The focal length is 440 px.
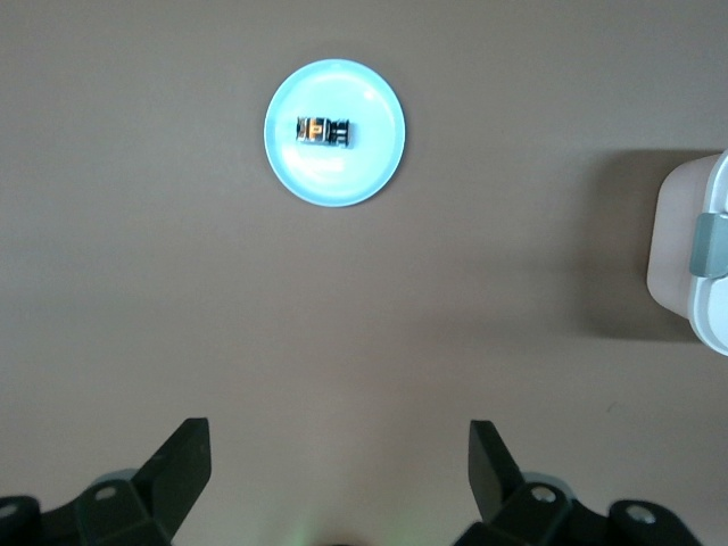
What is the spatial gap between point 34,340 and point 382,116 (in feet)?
2.04

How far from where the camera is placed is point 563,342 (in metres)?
0.62

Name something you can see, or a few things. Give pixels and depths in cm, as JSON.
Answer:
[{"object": "box", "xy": [696, 256], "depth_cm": 44.9}]

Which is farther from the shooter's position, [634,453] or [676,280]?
[634,453]

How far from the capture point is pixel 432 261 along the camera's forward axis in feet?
2.01

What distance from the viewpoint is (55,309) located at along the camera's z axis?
66.2cm

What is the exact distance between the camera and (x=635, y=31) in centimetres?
54.7

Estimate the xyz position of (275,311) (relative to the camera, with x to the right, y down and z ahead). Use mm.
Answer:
(-133, 48, 640)

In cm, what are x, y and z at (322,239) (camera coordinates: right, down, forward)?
(-6.3, -5.4, 61.7)

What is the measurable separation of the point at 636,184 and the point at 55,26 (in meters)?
0.81

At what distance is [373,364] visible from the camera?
64.5 cm

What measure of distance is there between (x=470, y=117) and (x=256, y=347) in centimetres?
44.0

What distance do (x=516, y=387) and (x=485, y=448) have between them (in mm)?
551

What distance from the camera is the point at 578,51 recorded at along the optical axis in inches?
21.86

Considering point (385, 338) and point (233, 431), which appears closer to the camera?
point (385, 338)

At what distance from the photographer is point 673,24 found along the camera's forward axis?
1.783 ft

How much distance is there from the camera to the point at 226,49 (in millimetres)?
582

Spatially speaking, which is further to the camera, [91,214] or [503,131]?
[91,214]
